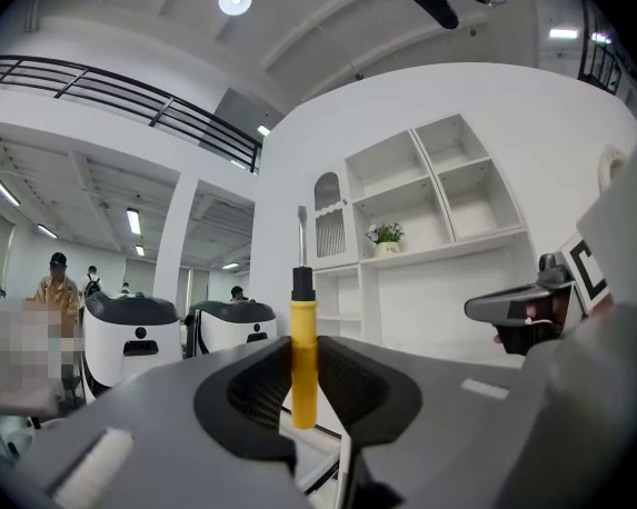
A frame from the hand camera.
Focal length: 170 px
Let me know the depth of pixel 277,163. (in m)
2.01
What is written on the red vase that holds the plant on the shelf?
The plant's pot is a pale, whitish color rather than red, and no writing can be made out on it.
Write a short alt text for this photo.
A gripper holds a yellow-handled screwdriver upright in front of a white shelving unit, with people in the background of a large white room.
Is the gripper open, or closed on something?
Closed on an object
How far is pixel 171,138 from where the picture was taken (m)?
1.26
